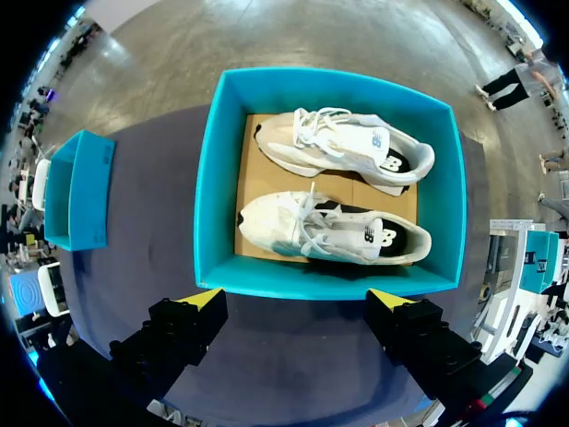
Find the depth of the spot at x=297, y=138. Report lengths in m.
Measured from the camera, the spot at x=297, y=138 is 0.258 m away.

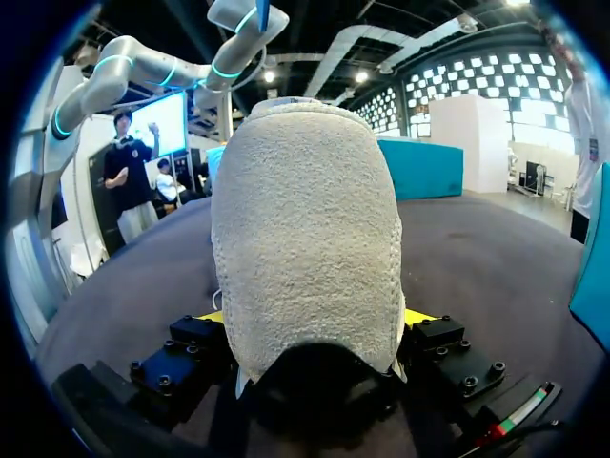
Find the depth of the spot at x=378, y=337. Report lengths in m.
Measured from the camera, the spot at x=378, y=337 is 0.062 m away.

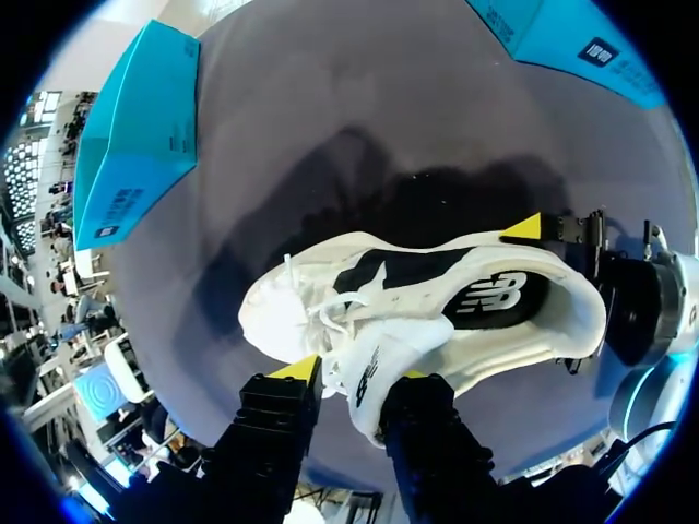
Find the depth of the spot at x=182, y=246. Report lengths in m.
Measured from the camera, the spot at x=182, y=246 is 0.272 m away.

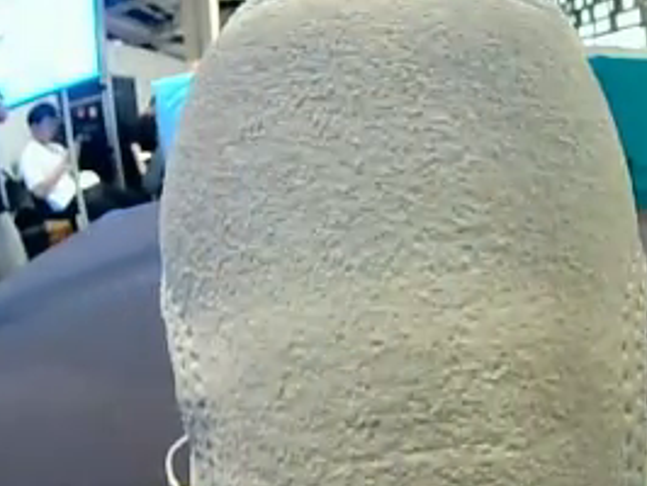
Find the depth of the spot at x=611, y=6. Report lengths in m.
Measured from the camera, the spot at x=611, y=6 is 5.373 m away.

